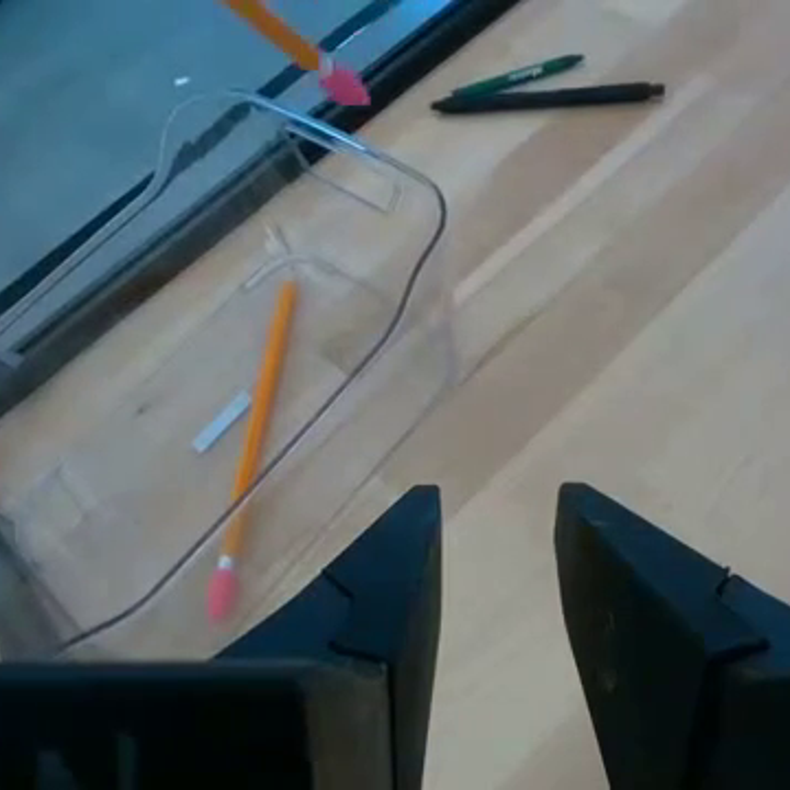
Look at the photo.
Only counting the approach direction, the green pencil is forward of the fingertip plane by 0.415 metres.
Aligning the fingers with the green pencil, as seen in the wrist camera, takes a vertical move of 0.107 metres up.
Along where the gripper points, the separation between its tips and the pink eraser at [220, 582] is 0.192 metres.
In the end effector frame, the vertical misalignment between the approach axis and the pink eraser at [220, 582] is 0.141 metres down.
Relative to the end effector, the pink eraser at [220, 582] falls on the left.
